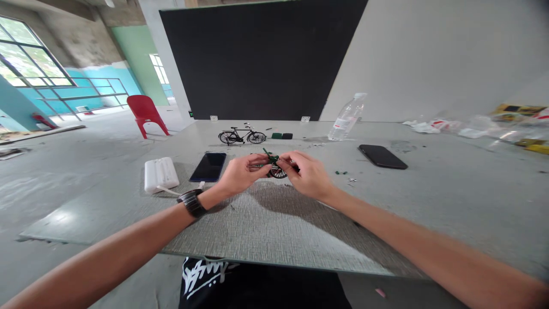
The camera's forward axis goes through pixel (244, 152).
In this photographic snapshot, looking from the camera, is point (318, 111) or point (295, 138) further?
point (318, 111)

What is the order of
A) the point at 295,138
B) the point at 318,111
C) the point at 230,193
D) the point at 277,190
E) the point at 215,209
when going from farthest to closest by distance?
the point at 318,111, the point at 295,138, the point at 277,190, the point at 215,209, the point at 230,193

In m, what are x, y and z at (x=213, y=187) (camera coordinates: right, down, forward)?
(-0.056, 0.084, 0.239)

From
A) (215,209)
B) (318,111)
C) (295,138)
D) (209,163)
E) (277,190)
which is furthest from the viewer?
(318,111)

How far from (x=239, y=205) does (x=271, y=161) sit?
14.0 cm

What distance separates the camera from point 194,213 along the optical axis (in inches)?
8.63

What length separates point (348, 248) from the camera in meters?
0.205

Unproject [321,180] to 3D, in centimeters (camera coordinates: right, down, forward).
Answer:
(13.3, 6.4, 23.0)

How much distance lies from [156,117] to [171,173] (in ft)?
8.188

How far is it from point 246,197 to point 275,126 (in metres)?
0.578

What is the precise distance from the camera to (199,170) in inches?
14.90

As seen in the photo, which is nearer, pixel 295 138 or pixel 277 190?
pixel 277 190

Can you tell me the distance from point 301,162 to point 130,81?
6.302 m

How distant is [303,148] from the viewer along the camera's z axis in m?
0.497

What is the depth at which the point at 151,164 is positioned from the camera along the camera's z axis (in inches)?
14.85

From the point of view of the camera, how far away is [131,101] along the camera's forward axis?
81.85 inches

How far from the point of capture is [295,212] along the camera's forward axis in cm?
26.1

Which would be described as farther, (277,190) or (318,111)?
(318,111)

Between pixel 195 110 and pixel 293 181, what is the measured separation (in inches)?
32.16

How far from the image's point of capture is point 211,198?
231 mm

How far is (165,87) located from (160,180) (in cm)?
692.4

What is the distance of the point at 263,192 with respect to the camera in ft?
1.014

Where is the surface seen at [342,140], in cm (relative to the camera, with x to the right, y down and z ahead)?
(41.2, -6.3, 56.0)
